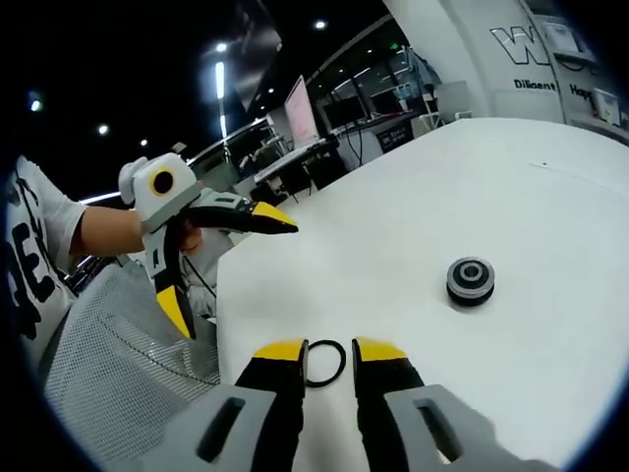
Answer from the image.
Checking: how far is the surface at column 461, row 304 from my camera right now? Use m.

about 0.129 m

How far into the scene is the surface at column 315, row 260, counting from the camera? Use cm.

about 28.3 cm

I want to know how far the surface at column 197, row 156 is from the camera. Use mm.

about 4151 mm

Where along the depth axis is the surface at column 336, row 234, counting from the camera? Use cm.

about 31.6 cm

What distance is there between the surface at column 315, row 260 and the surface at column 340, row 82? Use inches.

about 184.2 in

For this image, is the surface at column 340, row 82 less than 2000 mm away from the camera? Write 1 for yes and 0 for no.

0

